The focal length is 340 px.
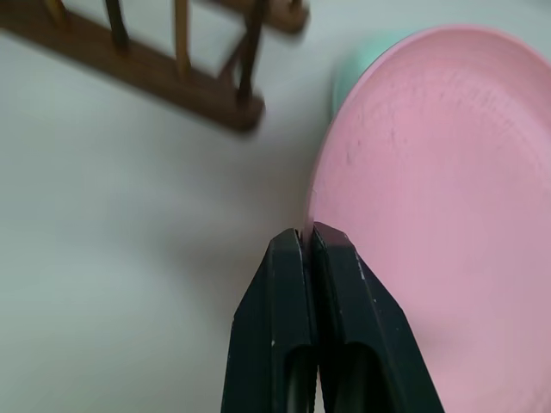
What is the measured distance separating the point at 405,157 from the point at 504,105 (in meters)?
0.074

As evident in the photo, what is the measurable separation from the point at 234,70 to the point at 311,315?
18.6 centimetres

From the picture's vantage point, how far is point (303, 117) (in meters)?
0.237

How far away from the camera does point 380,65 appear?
0.128 meters

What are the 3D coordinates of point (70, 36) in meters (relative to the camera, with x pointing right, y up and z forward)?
(-0.123, 0.104, 0.205)

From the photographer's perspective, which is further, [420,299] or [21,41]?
[21,41]

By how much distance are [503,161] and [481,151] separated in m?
0.015

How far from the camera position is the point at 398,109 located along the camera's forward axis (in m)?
0.139

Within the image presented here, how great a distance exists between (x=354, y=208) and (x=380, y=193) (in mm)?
15

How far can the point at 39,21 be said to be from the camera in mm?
202

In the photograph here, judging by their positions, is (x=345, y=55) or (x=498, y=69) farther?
(x=345, y=55)

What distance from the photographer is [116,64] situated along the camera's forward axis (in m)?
0.208

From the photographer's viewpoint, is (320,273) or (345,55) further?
(345,55)

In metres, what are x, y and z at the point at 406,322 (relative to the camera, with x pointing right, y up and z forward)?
(0.025, -0.022, 0.063)

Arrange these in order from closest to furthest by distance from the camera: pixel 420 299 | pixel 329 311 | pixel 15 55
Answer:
1. pixel 329 311
2. pixel 420 299
3. pixel 15 55

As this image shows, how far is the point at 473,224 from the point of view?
0.489 feet

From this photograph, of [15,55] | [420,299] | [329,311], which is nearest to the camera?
[329,311]

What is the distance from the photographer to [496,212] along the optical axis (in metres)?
0.157

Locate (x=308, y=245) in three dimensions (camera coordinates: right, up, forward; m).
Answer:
(0.010, -0.010, 0.087)

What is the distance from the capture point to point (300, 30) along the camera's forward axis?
261 millimetres

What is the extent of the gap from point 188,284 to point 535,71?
0.201 m

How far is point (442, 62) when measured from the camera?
147 mm

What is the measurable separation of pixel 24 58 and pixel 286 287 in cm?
22.8
